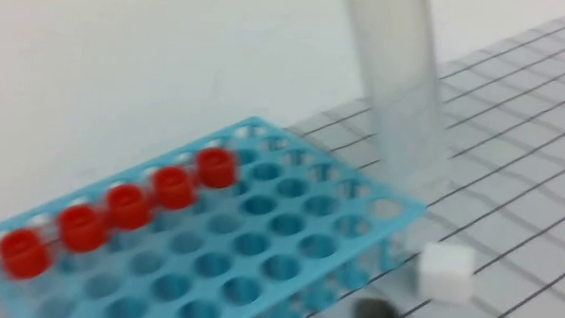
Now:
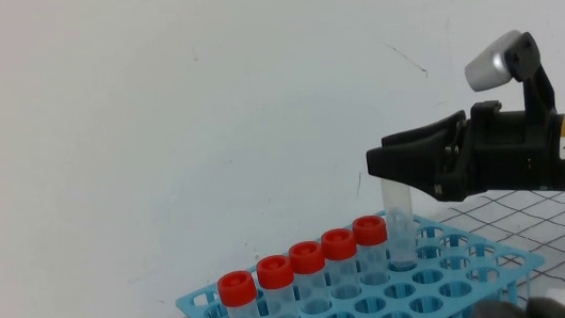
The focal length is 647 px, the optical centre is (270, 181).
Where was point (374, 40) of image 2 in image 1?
out of view
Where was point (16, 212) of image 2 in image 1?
out of view
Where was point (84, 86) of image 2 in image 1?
out of view
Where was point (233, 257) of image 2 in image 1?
[54, 176]
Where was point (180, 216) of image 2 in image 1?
out of view
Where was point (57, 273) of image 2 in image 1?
out of view
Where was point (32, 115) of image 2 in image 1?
out of view
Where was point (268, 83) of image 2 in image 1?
out of view
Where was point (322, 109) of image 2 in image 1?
out of view
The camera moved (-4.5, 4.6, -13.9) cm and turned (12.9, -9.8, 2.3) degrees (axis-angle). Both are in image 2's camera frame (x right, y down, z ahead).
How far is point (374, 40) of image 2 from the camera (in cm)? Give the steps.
In image 1: out of view, so can't triangulate
Estimated depth ~ 72.1 cm
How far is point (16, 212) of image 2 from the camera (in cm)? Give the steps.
In image 1: out of view, so can't triangulate
Estimated depth ~ 59.7 cm
